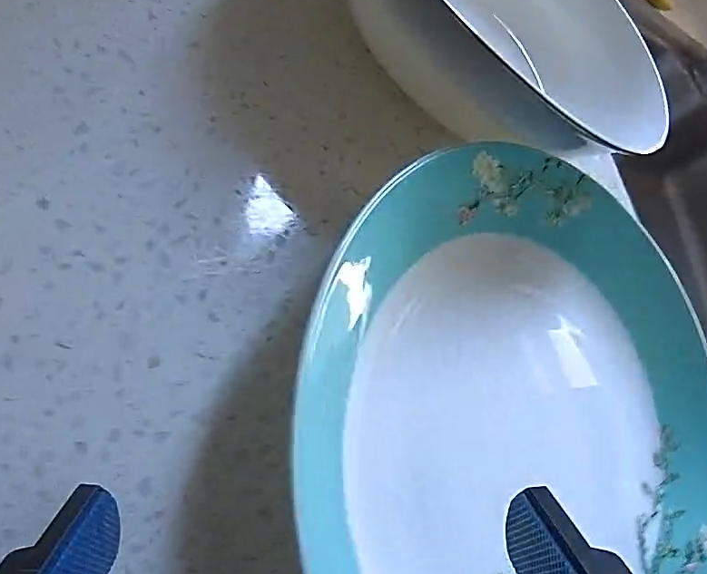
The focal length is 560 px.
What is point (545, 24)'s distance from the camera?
0.263 meters

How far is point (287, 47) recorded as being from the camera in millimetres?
195

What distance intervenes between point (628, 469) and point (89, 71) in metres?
0.249

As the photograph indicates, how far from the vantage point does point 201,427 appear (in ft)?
0.441

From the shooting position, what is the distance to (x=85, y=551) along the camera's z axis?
0.085m

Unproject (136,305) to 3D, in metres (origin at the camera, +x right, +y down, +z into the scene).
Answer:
(-0.055, 0.004, 0.136)

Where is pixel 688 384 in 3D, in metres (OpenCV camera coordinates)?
(0.152, 0.040, 0.217)

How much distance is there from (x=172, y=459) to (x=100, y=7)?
0.148 m

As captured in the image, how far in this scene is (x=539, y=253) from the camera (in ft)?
0.683

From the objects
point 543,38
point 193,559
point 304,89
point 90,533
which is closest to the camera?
point 90,533

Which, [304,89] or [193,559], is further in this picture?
[304,89]

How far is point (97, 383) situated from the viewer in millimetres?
124

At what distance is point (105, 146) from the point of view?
14.5 cm

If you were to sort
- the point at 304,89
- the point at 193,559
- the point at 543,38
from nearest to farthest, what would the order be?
the point at 193,559 < the point at 304,89 < the point at 543,38

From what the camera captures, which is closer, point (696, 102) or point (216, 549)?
point (216, 549)

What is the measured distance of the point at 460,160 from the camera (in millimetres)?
169

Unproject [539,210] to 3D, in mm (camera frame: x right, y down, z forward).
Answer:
(70, -30, 202)

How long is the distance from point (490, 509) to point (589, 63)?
21.8cm

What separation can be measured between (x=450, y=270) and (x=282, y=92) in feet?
0.274

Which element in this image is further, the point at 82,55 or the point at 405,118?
the point at 405,118

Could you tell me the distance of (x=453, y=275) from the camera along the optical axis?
183 mm

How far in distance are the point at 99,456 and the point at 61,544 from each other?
42 mm

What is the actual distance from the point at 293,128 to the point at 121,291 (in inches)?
3.24
